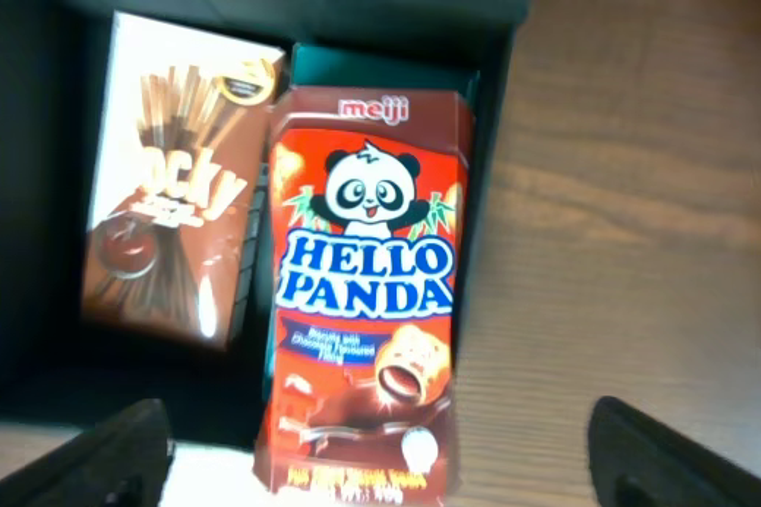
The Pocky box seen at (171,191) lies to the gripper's left.
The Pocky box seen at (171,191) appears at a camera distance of 0.22 m.
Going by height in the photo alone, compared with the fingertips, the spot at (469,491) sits lower.
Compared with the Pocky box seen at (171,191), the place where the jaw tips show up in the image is lower.
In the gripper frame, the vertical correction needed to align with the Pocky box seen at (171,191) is 0.01 m up.
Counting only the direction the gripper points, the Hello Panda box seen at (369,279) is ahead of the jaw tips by 0.09 m.
